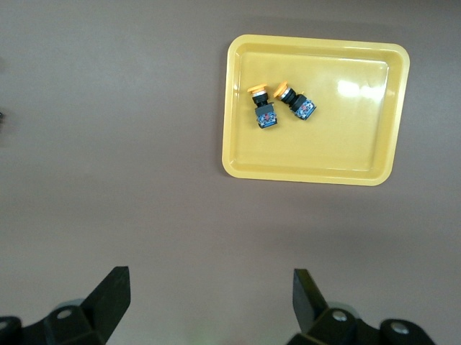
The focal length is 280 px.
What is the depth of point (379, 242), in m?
0.604
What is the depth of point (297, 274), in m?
0.140
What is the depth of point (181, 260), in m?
0.617
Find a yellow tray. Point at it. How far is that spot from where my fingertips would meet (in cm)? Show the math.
Where the fingertips would meet: pixel (213, 274), depth ≈ 16.4 cm
Yellow tray: pixel (354, 80), depth ≈ 53.6 cm
Forward = object depth − fingertip depth = 53.6 − 16.4 = 37.2 cm
Right of the fingertips ≈ 24.8 cm
Down from the fingertips ≈ -24.0 cm
Total distance = √(forward² + right² + down²) = √(37.2² + 24.8² + (-24.0)²) = 50.7 cm
